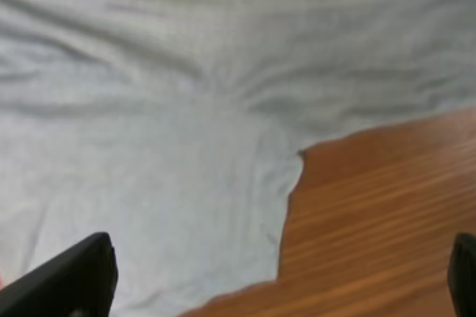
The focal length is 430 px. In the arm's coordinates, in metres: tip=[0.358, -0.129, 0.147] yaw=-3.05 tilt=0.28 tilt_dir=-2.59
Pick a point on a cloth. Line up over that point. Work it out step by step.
Cloth: at (150, 25)
Going straight down, the gripper lands at: (215, 73)
Error right in the image ≈ -0.034 m
Error up in the image ≈ 0.028 m
Image right, in the arm's axes = (cos(yaw), sin(yaw)) = (cos(-3.05), sin(-3.05)) = (-0.996, -0.091)
Image up, in the arm's axes = (-sin(yaw), cos(yaw)) = (0.091, -0.996)
Move = error right * image right + error up * image up = -0.034 * (-0.996, -0.091) + 0.028 * (0.091, -0.996) = (0.036, -0.025) m
Goal = tip + move = (0.358, -0.129) + (0.036, -0.025) = (0.394, -0.154) m
Distance to move = sqrt(0.036^2 + (-0.025)^2) = 0.044 m
Lined up already (within 0.02 m)? 0.044 >= 0.02, so no
